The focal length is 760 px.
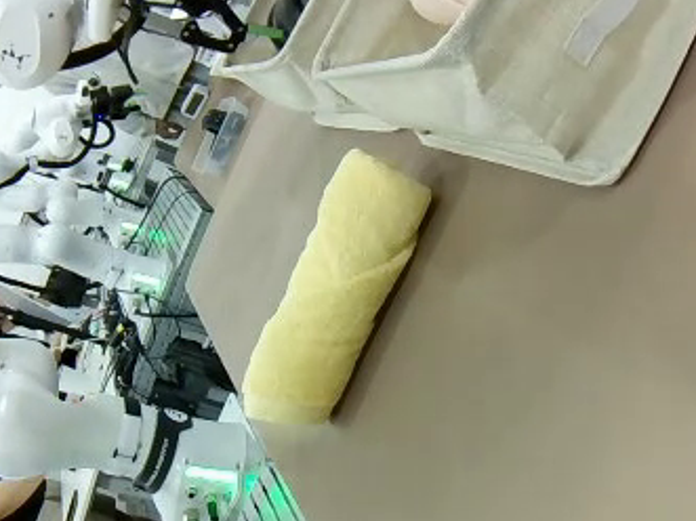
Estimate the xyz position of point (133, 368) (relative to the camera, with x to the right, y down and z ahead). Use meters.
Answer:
(-0.664, 0.318, 2.269)

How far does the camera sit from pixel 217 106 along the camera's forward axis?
251.8 cm

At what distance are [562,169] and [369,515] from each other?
0.878 ft

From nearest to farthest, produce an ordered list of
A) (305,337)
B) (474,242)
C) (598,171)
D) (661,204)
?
(661,204) < (598,171) < (474,242) < (305,337)

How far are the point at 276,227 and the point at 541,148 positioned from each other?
528 mm

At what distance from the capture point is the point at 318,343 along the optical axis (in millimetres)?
572

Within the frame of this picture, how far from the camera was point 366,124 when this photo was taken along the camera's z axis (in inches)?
30.31

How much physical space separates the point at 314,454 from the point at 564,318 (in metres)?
0.28

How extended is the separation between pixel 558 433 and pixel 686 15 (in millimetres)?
253

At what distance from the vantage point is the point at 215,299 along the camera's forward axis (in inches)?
40.48

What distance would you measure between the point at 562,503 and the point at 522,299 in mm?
136

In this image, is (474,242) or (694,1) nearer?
(694,1)

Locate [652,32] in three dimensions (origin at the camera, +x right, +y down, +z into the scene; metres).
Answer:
(0.173, -0.138, 0.409)

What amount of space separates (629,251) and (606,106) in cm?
8.8

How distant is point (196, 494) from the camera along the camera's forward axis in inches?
41.59

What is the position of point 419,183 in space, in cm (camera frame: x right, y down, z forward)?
(5.3, -5.8, 57.2)

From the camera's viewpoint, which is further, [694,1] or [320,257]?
[320,257]

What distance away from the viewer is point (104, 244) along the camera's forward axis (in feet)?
7.11

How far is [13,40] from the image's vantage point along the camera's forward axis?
70.5 centimetres

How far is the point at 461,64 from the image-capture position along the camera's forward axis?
37.0 cm

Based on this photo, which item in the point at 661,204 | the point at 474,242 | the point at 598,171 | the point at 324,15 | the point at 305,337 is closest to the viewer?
the point at 661,204

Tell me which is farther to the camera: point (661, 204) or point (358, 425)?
point (358, 425)

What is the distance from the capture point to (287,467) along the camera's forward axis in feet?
2.12
